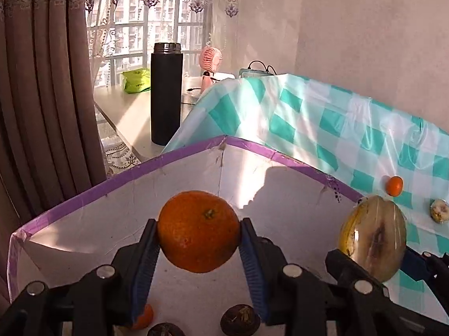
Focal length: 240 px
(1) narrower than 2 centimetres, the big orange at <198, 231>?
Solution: no
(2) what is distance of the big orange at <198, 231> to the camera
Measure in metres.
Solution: The camera is separated from the big orange at <198, 231> by 0.105 metres.
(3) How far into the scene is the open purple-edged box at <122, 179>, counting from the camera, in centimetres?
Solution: The distance between the lens and the open purple-edged box at <122, 179> is 26.1 centimetres.
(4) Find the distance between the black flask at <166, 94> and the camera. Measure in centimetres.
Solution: The distance from the camera to the black flask at <166, 94> is 47.7 centimetres.
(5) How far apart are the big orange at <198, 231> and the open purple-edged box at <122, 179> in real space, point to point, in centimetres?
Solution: From the big orange at <198, 231> to the open purple-edged box at <122, 179> it is 17.8 centimetres.
